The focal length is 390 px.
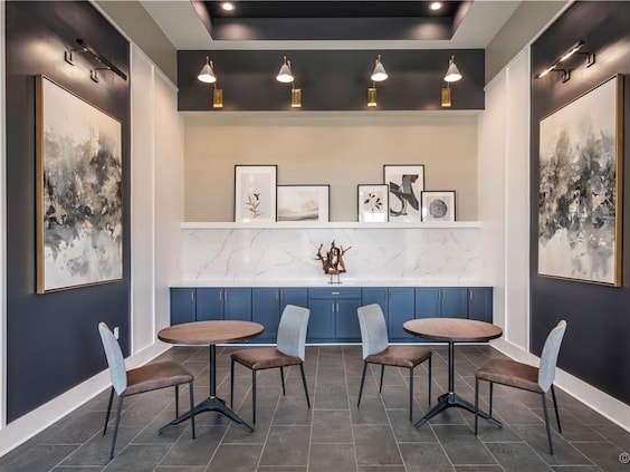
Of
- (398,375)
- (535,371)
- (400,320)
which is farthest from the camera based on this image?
(400,320)

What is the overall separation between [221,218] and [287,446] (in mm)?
3992

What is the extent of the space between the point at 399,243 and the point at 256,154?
2.58 metres

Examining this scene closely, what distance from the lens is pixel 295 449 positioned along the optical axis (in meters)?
2.72

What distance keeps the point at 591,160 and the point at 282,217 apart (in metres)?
3.96

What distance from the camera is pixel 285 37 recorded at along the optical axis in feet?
17.3

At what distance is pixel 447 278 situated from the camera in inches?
232

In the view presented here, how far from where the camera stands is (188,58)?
5677mm

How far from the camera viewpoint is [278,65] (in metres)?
5.63

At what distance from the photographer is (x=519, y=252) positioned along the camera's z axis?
14.6ft

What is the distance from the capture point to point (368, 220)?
19.5ft

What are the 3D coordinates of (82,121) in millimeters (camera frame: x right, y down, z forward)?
(-2036, -1009, 3545)

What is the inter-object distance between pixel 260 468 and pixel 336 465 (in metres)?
0.48

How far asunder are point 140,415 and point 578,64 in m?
4.89

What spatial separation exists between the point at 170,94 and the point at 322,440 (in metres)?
4.78

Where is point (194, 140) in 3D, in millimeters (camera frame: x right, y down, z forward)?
(-1828, -1470, 6113)

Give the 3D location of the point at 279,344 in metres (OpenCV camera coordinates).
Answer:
(-0.31, 0.98, 3.57)

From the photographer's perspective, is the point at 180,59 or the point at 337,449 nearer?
the point at 337,449

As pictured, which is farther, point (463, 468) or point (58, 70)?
point (58, 70)

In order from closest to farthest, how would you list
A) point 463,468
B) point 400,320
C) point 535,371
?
point 463,468, point 535,371, point 400,320

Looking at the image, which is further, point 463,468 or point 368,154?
point 368,154

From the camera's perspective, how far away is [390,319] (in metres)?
5.33

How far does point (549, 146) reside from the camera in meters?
3.85
